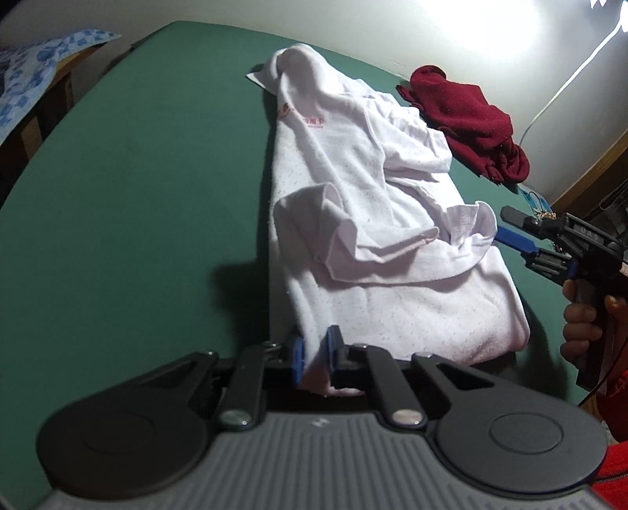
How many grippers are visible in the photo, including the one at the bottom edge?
There are two grippers visible.
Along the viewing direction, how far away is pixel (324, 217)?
5.8 in
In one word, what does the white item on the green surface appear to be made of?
Fabric
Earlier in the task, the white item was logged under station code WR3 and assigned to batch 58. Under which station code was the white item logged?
Station code WR3
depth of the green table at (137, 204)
7.3 in
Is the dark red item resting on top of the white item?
No, the dark red item lies beside the white item on the green surface.
